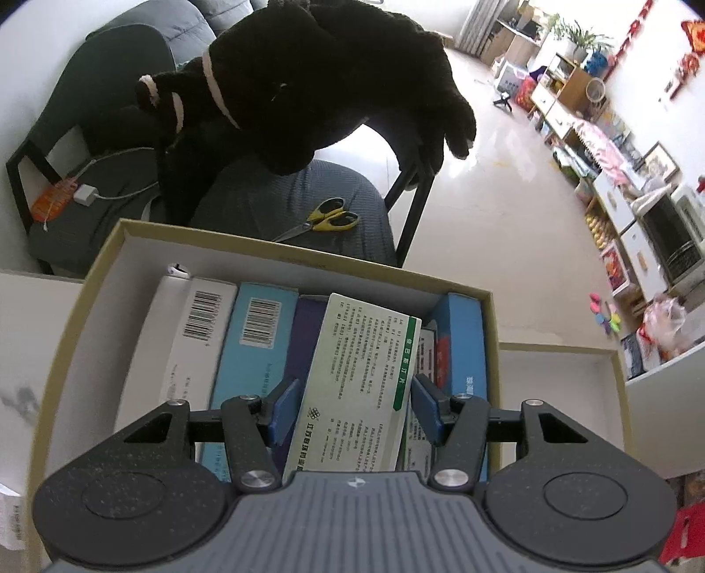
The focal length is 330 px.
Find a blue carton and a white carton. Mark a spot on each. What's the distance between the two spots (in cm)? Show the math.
Blue carton: pixel (456, 317), depth ≈ 17.1 cm
White carton: pixel (356, 396), depth ≈ 13.0 cm
Difference in the image plane ≈ 6.2 cm
Depth difference = 17.1 - 13.0 = 4.1 cm
Total distance = √(difference in the image plane² + depth difference²) = √(6.2² + 4.1²) = 7.4 cm
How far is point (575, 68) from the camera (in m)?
1.576
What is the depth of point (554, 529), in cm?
3.7
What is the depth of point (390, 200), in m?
0.757
